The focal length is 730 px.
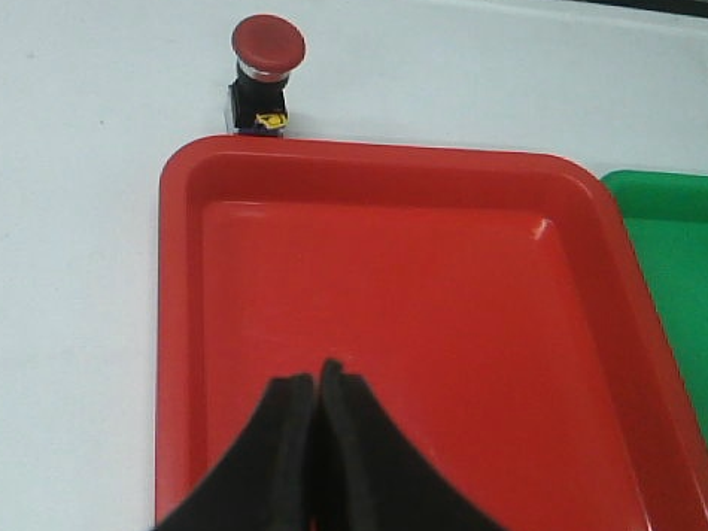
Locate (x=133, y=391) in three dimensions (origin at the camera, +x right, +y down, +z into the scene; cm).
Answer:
(-10.4, 5.9, 34.1)

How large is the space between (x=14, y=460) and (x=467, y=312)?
240 millimetres

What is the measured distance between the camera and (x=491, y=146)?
1.583 feet

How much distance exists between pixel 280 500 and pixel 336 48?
44.9 cm

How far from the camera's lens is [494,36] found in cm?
54.1

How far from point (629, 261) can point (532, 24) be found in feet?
0.743

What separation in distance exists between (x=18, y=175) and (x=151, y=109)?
86 mm

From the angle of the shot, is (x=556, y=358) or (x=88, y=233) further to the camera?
(x=556, y=358)

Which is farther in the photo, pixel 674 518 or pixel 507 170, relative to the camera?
pixel 507 170

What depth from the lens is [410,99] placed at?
0.488 metres

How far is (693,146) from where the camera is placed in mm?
528

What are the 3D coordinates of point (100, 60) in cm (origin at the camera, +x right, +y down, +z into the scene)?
(-15.4, -12.5, 43.8)

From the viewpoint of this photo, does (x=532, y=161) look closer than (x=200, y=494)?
No

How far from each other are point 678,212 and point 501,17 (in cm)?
19.4

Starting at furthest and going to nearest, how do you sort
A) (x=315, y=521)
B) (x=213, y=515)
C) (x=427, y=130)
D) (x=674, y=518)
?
(x=427, y=130) > (x=674, y=518) > (x=315, y=521) > (x=213, y=515)

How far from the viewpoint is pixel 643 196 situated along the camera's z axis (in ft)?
1.532

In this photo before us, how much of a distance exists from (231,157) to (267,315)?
0.088m

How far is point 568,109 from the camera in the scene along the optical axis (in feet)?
1.702

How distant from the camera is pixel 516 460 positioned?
0.373 meters

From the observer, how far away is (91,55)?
1.435 ft

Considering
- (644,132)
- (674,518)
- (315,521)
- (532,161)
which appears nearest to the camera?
(315,521)

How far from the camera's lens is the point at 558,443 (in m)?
0.383

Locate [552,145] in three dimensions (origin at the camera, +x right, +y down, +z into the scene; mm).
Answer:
(132, -80, 497)
